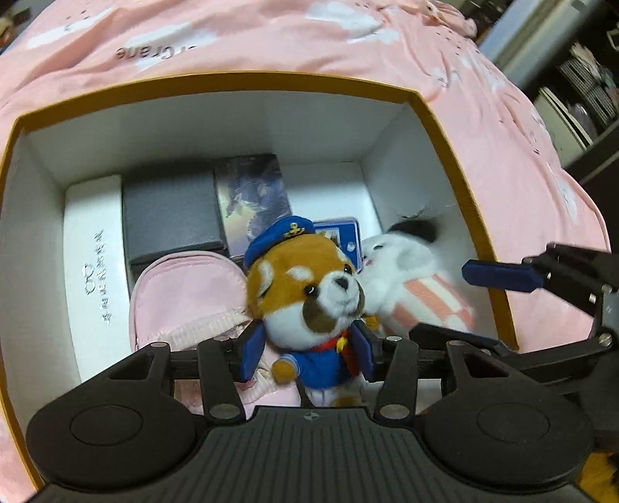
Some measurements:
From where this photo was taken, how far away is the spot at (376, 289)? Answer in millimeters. 179 mm.
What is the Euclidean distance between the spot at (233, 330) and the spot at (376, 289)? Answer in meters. 0.091 m.
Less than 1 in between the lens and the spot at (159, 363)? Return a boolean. False
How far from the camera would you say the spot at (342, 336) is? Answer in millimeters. 142 mm.
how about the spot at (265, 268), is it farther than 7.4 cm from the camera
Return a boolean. True
